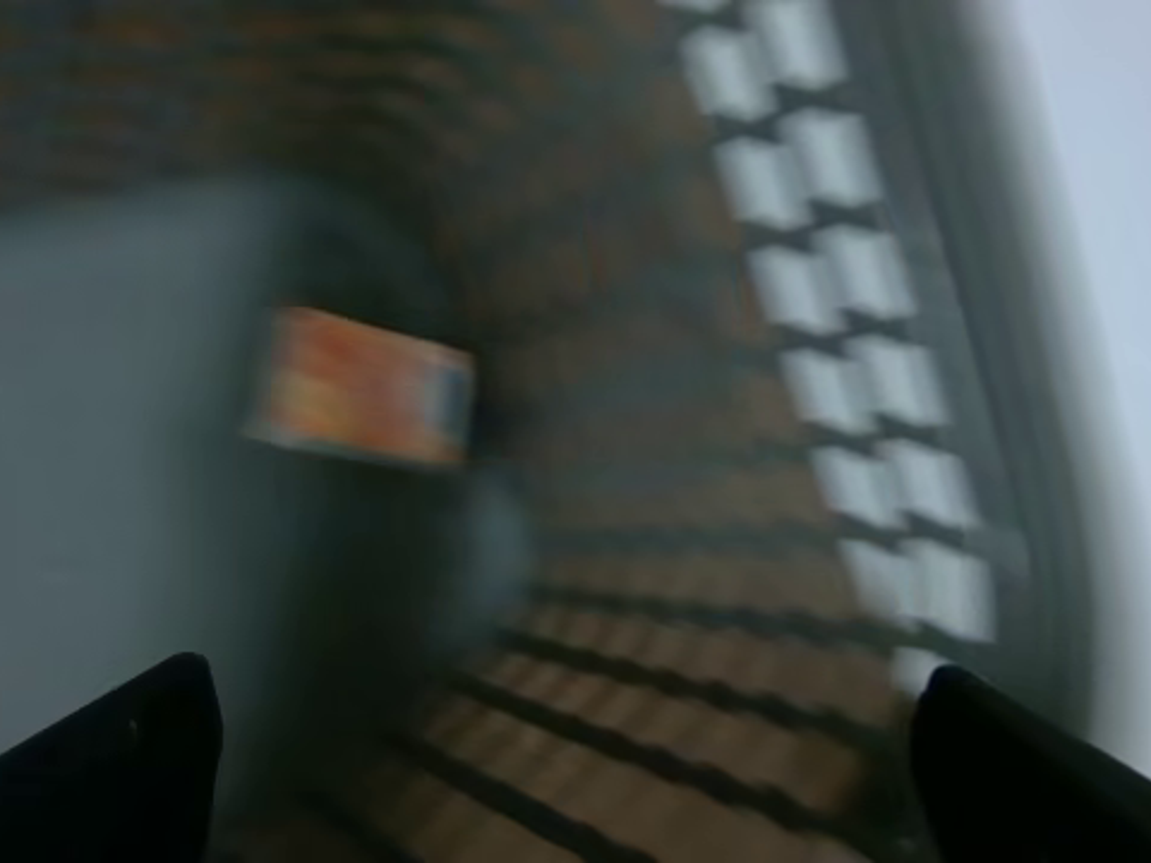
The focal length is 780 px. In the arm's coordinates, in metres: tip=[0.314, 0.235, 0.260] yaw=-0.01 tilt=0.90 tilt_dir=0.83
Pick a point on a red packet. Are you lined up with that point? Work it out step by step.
Red packet: pixel (368, 399)
Going straight down, the gripper lands at: (142, 608)
Error right in the image ~ 0.070 m
Error up in the image ~ 0.083 m
Image right, in the arm's axes = (cos(yaw), sin(yaw)) = (cos(-0.01), sin(-0.01)) = (1.000, -0.010)
Image up, in the arm's axes = (-sin(yaw), cos(yaw)) = (0.010, 1.000)
Move = error right * image right + error up * image up = 0.070 * (1.000, -0.010) + 0.083 * (0.010, 1.000) = (0.071, 0.082) m
Goal = tip + move = (0.314, 0.235) + (0.071, 0.082) = (0.385, 0.317) m
Length of the move = sqrt(0.071**2 + 0.082**2) = 0.108 m
Lined up (within 0.02 m)? 0.108 >= 0.02, so no
